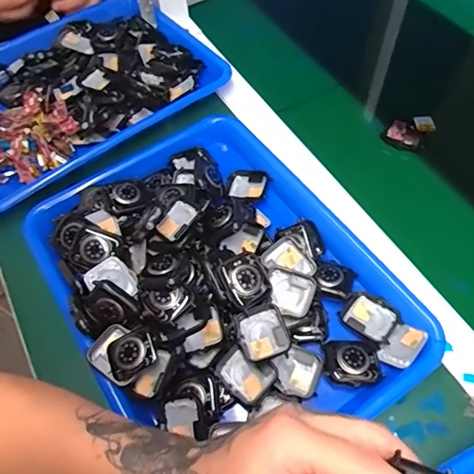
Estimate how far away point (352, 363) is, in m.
0.353
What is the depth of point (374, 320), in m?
0.386
